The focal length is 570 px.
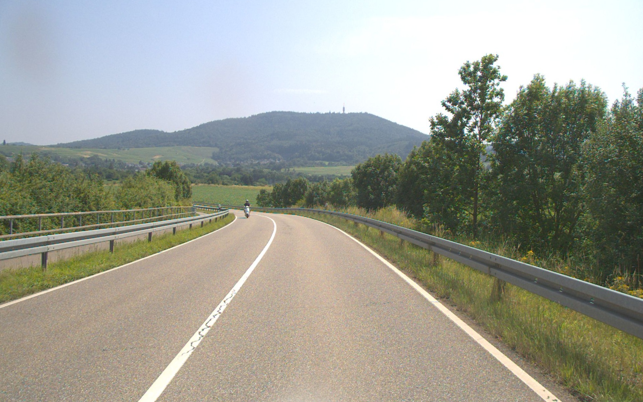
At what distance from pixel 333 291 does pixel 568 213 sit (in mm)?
10142

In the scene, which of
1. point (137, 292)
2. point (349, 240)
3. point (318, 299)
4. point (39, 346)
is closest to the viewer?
point (39, 346)

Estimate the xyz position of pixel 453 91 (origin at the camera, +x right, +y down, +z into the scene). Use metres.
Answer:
(4.91, -3.86, 20.95)

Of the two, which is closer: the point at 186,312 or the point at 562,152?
the point at 186,312

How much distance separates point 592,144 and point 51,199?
2059 centimetres

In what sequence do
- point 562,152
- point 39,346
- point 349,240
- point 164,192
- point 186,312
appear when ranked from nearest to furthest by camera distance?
point 39,346, point 186,312, point 562,152, point 349,240, point 164,192

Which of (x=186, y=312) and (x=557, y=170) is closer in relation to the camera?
(x=186, y=312)

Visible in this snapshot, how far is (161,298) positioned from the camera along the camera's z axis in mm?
8645

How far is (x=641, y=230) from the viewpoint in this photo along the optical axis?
9896 mm

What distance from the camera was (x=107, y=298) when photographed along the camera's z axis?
8.60m

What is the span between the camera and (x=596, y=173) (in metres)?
10.9

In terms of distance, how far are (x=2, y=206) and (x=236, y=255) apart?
8987mm

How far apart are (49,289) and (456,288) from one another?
6.71 m

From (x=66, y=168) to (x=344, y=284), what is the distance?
64.0 feet

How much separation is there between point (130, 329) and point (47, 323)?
112 cm

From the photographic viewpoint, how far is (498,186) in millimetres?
18764

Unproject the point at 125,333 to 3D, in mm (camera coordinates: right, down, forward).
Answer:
(-2199, 1408, 6365)

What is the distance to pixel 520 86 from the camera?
19.0 metres

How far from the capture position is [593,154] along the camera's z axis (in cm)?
1073

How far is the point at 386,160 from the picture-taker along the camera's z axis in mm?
47932

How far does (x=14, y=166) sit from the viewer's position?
2369 cm

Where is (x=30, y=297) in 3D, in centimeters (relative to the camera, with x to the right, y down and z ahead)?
(-448, 141, 874)

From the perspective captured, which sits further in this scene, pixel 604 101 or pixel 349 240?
pixel 349 240
